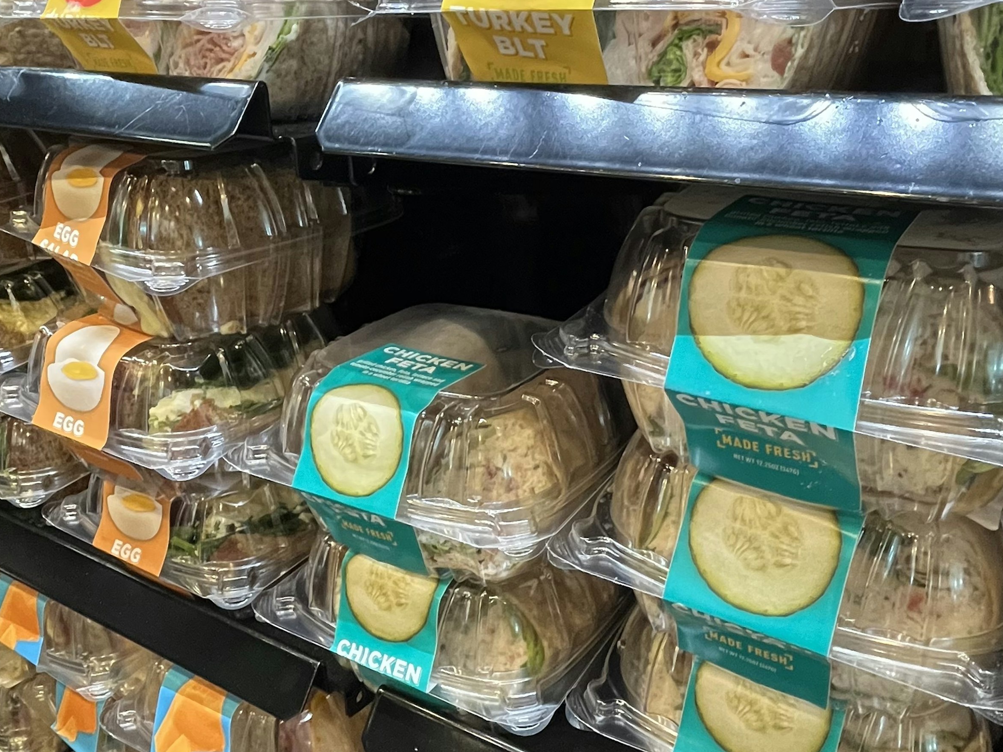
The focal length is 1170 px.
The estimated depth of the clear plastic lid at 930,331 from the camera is 0.360 meters.
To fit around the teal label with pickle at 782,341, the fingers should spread 0.061 meters.
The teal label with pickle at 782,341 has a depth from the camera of 0.364 meters.
